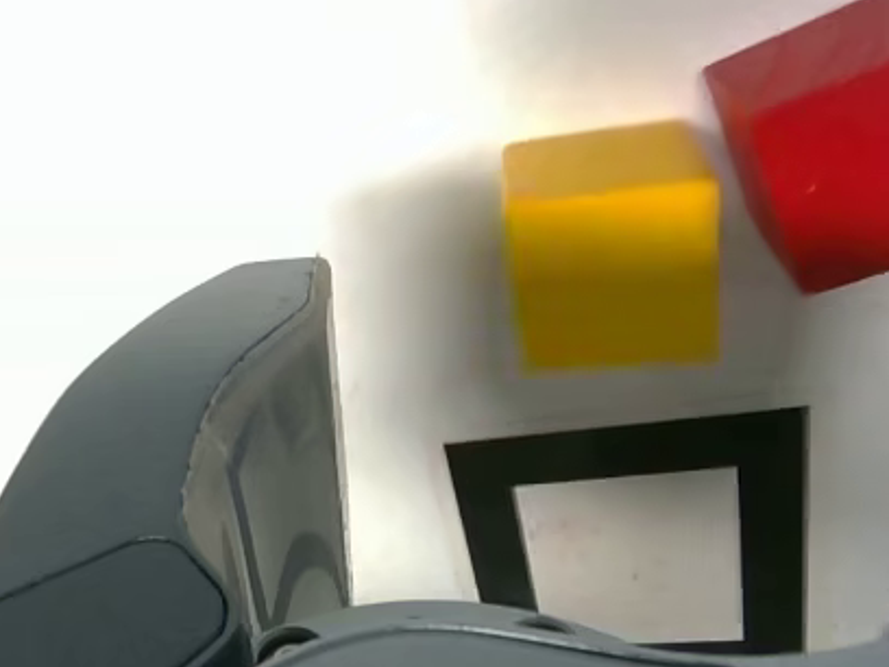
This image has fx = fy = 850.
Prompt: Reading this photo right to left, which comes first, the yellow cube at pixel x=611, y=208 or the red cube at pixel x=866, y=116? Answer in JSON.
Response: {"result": "the red cube"}

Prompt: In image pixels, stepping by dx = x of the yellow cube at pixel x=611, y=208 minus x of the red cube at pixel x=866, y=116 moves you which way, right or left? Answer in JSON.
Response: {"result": "left"}

